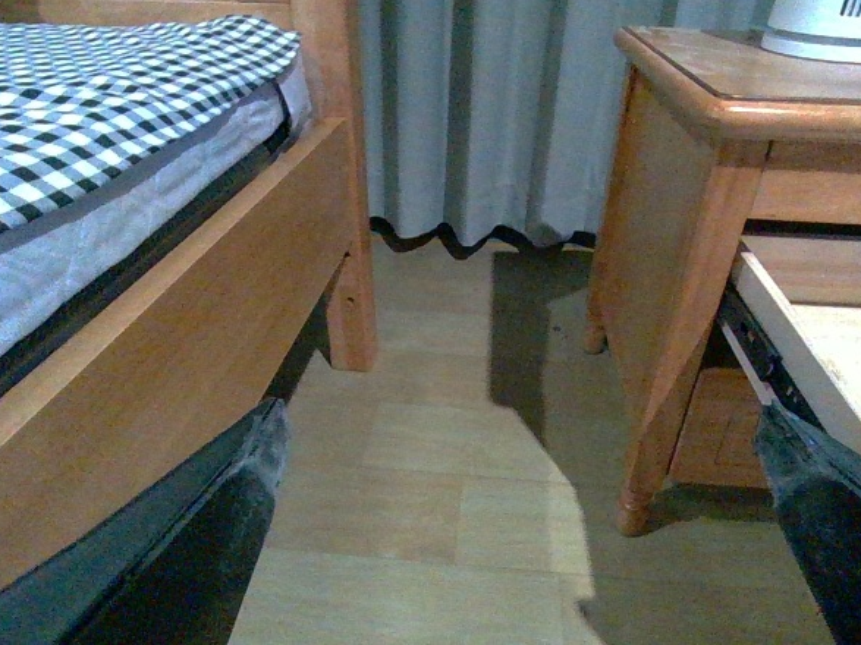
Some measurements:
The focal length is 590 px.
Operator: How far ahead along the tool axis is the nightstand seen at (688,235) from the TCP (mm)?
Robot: 360mm
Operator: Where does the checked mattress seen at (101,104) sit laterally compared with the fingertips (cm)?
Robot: left: 22.7cm
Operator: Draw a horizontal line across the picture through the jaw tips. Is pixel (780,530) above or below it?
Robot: below
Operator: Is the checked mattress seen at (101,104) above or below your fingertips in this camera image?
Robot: above
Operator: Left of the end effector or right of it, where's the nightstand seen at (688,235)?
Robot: right
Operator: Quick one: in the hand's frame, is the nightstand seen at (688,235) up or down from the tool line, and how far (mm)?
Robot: down: 121mm
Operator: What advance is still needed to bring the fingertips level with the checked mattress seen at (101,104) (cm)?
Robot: 28.3cm
